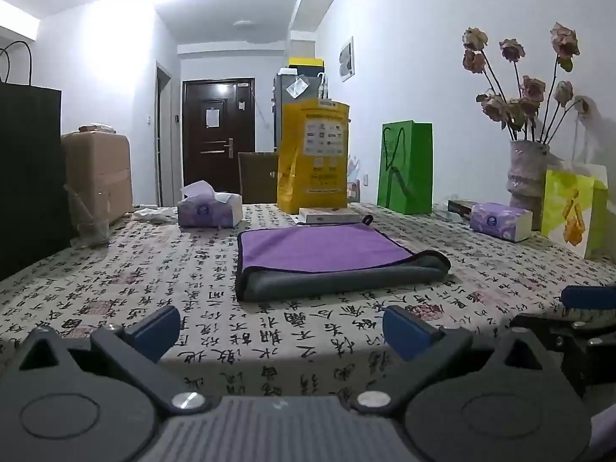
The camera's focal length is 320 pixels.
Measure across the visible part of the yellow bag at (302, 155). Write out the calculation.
True span ~ 19.0 cm
Edges: (278, 155), (346, 157)
Span in pixels = sqrt((346 - 278)**2 + (157 - 155)**2) = 68 px
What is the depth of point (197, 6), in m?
2.959
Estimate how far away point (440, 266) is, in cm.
40.0
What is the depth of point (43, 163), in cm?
45.0
